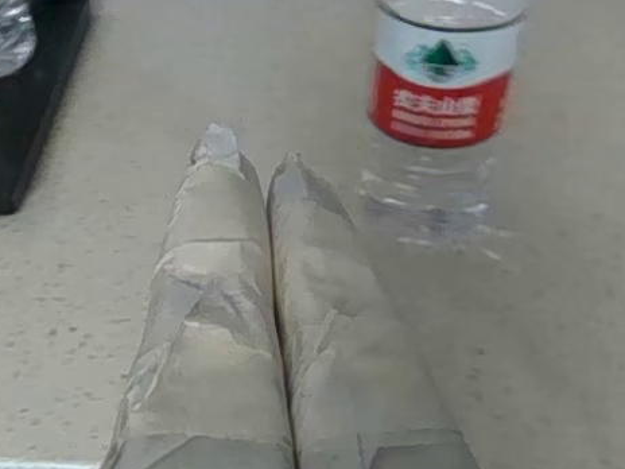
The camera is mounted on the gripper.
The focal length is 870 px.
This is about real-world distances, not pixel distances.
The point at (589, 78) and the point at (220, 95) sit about 8.8 in from each other.
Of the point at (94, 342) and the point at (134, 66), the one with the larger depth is the point at (134, 66).
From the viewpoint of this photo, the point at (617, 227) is 17.7 in away.
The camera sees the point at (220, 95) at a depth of 20.7 in.
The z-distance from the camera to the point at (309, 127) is 19.8 in.
